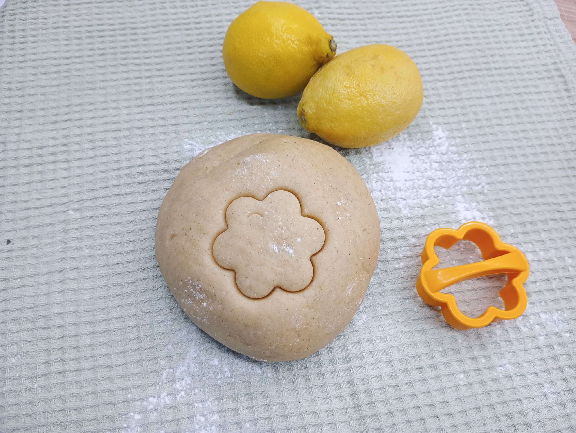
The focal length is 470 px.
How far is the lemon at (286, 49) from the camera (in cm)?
31.4
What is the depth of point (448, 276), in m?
0.26
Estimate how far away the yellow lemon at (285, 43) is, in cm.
31.4
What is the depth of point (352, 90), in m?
0.27
